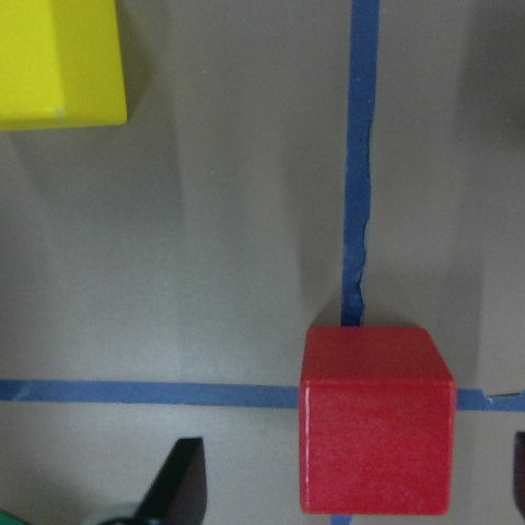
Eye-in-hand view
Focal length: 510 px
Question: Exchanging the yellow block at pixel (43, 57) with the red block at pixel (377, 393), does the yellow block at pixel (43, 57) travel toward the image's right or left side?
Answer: Right

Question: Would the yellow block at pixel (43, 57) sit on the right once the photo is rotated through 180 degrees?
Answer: Yes

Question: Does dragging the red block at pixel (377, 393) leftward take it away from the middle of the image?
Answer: No

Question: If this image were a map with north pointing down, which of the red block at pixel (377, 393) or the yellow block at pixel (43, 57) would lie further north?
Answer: The red block

